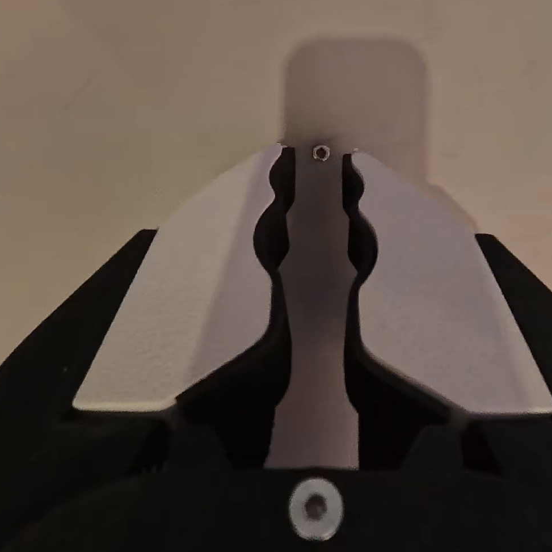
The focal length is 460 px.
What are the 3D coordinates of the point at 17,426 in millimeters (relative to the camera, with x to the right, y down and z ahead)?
(-33, 18, 68)

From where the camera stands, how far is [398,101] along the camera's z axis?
5.64 inches

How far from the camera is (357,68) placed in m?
0.142

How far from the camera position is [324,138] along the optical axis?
146 mm

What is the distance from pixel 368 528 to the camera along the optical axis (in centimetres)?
5.2

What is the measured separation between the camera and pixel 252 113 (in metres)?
0.146

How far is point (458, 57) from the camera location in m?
0.140

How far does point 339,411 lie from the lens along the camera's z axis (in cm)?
16.2

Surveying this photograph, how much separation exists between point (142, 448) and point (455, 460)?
0.129 ft

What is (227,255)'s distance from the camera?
90 millimetres

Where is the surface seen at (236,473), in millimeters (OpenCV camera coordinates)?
(-4, 21, 57)

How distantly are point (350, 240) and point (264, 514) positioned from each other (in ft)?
0.208

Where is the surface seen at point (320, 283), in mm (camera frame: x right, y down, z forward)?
(16, 1, 155)

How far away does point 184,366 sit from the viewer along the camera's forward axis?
73 mm
